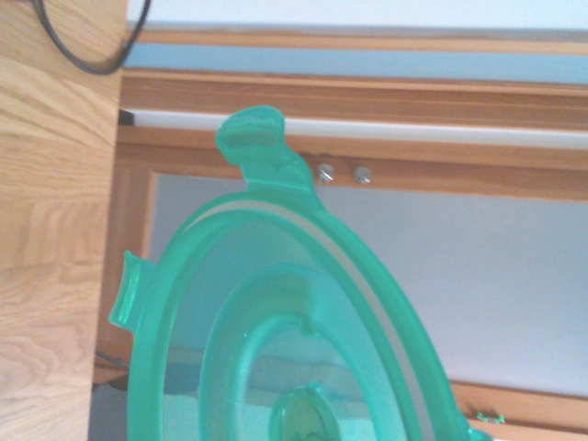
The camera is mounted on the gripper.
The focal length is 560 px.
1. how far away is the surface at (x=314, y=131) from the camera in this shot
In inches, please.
65.6 inches
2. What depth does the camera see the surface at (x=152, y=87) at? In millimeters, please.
1654 millimeters
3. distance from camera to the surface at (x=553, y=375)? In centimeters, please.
160.3 centimeters
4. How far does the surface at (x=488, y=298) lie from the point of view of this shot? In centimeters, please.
162.6 centimeters
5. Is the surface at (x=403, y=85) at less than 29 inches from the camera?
no
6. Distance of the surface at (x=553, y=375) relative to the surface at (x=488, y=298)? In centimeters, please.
27.9 centimeters
